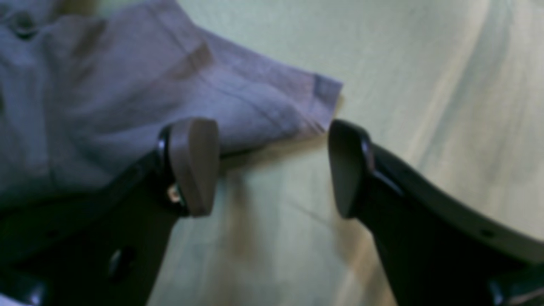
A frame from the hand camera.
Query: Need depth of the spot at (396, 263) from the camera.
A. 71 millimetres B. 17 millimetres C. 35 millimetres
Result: A. 71 millimetres
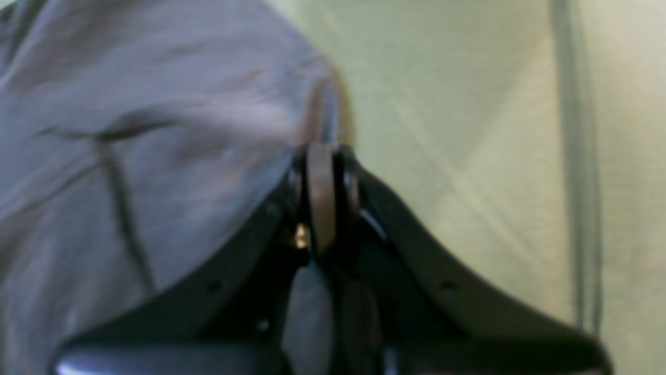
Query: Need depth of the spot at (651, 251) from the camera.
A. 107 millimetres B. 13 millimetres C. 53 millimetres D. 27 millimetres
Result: A. 107 millimetres
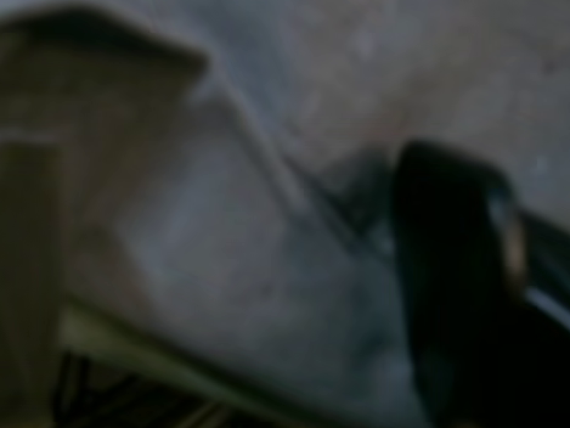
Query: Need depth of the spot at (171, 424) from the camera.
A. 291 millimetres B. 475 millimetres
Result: B. 475 millimetres
